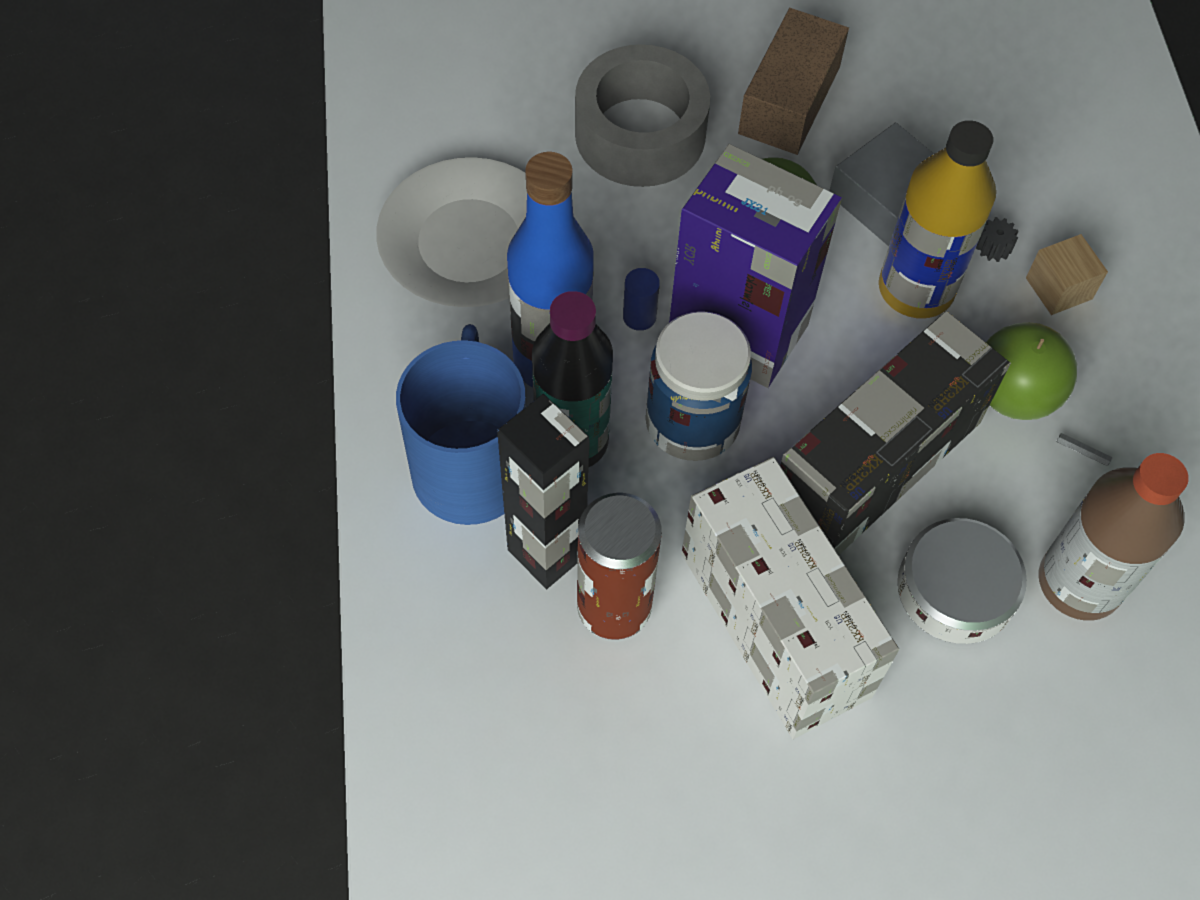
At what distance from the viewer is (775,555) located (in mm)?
981

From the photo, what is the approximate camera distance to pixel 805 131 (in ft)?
4.095

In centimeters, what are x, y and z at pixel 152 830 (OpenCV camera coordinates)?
(-52.8, 44.9, 177.5)

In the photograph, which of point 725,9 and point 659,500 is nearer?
point 659,500

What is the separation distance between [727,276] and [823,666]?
11.34 inches

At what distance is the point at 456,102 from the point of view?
1278 millimetres

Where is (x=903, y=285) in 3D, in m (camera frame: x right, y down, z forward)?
(0.234, -0.127, 1.158)

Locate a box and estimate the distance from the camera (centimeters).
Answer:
(894, 428), 103.6 centimeters

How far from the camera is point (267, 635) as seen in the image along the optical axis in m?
1.891

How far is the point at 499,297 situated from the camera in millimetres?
1167

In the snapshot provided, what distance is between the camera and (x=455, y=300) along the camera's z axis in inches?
45.90

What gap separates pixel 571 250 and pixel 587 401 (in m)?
0.103

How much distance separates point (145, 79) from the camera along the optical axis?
2.305 meters

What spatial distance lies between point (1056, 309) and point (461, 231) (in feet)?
1.562

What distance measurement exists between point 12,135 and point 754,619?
170.2cm

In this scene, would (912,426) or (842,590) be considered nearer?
(842,590)

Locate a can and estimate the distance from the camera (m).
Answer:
(617, 564), 0.939 m

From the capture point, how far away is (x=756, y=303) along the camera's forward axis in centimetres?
106.9

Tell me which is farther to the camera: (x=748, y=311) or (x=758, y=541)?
(x=748, y=311)
